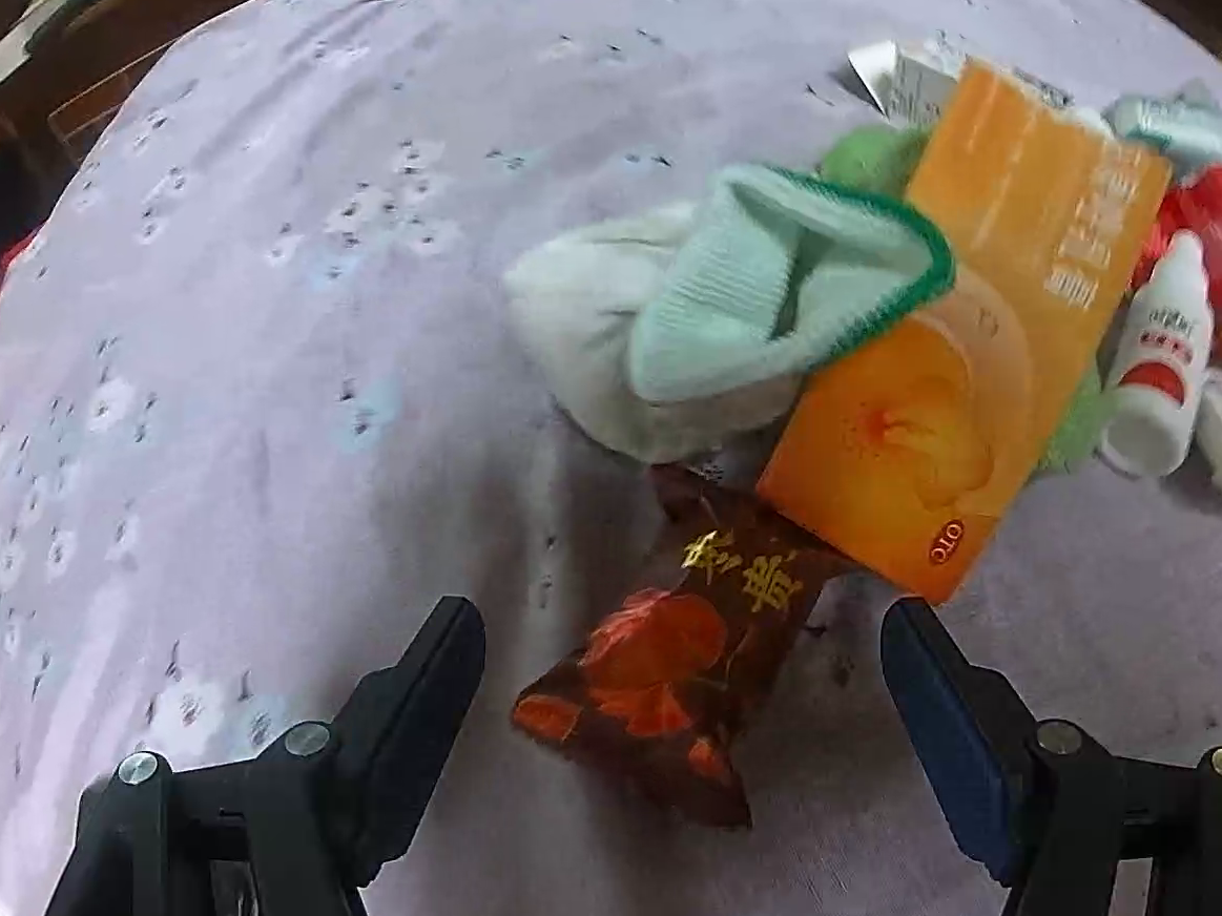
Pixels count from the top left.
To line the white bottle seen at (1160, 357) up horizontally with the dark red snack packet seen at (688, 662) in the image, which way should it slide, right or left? left
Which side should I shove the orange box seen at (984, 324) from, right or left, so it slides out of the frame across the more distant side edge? right
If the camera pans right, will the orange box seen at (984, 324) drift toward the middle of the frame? yes
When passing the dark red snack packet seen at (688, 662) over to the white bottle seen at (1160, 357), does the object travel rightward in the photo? yes
